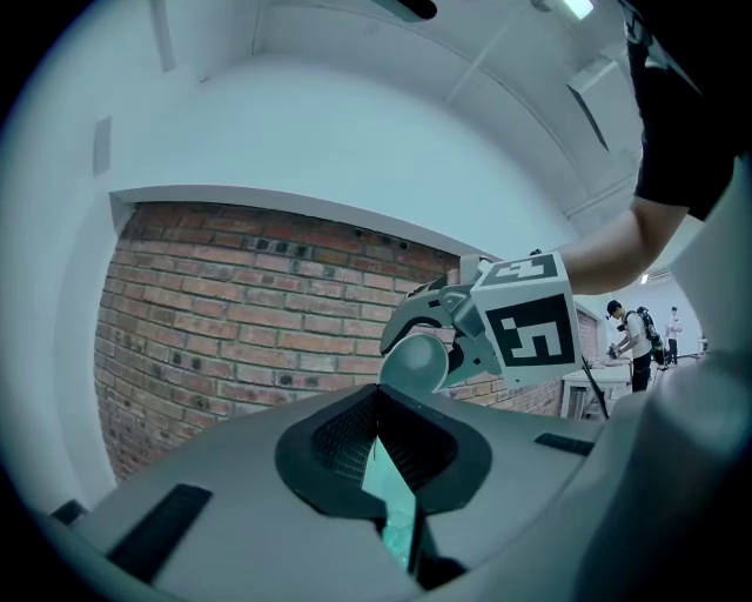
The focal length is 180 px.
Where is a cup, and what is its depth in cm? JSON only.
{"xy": [413, 362], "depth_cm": 18.1}
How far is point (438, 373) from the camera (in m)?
0.173
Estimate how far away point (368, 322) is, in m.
0.584
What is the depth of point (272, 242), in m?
0.527
